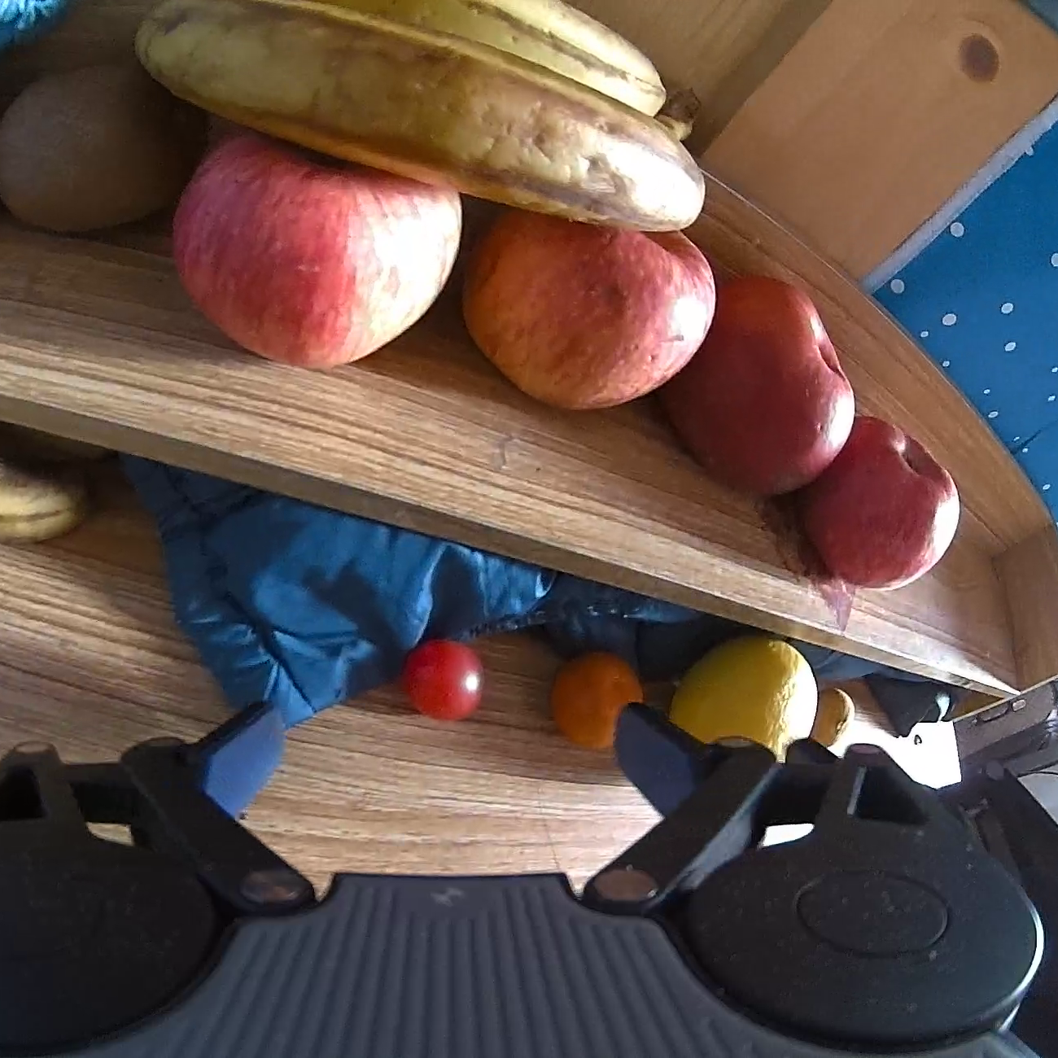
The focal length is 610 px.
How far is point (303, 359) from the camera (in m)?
0.120
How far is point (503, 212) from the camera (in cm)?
12.8
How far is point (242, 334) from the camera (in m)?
0.114
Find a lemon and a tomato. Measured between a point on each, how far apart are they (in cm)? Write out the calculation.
Lemon: pixel (753, 688), depth ≈ 18.3 cm
Tomato: pixel (441, 674), depth ≈ 17.2 cm
Difference in the image plane ≈ 10.5 cm
Depth difference = 18.3 - 17.2 = 1.1 cm
Straight-line distance = √(difference in the image plane² + depth difference²) = √(10.5² + 1.1²) = 10.6 cm
